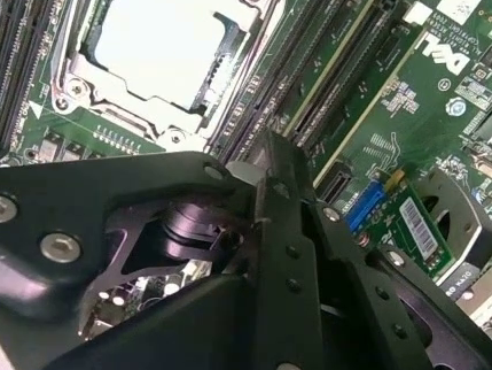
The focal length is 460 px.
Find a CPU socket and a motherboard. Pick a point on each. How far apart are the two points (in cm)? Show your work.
CPU socket: pixel (181, 15), depth ≈ 17.3 cm
Motherboard: pixel (430, 49), depth ≈ 18.2 cm
Difference across the image ≈ 9.9 cm
Depth difference = 18.2 - 17.3 = 0.9 cm
Distance = √(difference across the image² + depth difference²) = √(9.9² + 0.9²) = 9.9 cm
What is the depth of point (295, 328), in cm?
7.5
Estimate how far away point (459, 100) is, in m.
0.189
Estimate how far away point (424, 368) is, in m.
0.080
